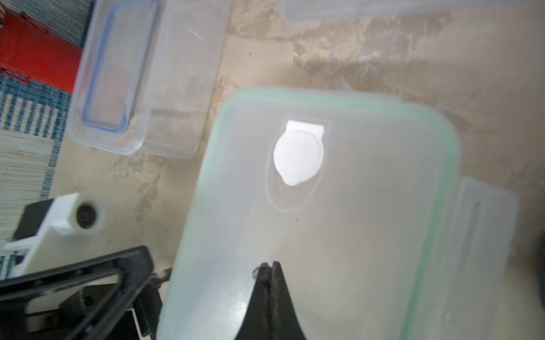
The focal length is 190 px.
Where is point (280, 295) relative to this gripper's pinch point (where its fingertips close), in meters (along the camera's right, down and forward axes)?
(0.004, -0.005, -0.022)

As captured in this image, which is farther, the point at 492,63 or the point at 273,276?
the point at 492,63

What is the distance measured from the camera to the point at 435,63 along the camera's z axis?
0.518 feet

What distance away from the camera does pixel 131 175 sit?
31.6cm

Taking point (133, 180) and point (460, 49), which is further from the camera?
point (133, 180)

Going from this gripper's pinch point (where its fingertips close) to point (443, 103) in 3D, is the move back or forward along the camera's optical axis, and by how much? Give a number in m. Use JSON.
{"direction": "forward", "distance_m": 0.056}

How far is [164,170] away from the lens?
0.28 meters

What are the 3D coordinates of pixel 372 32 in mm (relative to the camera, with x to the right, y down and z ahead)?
(98, -122, 183)

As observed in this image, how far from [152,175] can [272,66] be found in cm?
22.8

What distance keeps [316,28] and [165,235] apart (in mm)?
302

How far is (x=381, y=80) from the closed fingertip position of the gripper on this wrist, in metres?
0.18

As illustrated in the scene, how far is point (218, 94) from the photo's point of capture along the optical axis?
25.4cm

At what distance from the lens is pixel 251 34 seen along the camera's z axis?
247 mm

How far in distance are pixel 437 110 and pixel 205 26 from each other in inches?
9.68

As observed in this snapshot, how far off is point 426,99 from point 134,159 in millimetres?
389

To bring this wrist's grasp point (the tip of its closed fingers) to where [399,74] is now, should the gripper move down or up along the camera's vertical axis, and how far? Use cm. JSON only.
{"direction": "up", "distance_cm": 12.8}

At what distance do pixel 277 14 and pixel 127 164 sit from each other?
1.031ft

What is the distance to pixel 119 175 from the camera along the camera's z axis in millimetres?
329

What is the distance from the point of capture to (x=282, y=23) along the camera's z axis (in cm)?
22.8

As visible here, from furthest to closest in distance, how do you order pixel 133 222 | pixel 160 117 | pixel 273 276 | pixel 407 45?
pixel 133 222
pixel 160 117
pixel 407 45
pixel 273 276

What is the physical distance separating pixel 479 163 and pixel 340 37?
0.511 feet

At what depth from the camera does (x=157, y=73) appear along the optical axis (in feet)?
0.60

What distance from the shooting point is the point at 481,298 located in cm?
12.8

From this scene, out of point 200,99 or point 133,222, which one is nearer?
point 200,99

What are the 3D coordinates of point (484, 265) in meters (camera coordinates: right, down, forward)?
(0.144, 0.061, 0.129)

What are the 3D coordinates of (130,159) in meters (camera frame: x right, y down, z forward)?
(-0.233, -0.013, 0.322)

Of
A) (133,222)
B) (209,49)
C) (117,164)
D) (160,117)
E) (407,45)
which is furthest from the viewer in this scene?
(117,164)
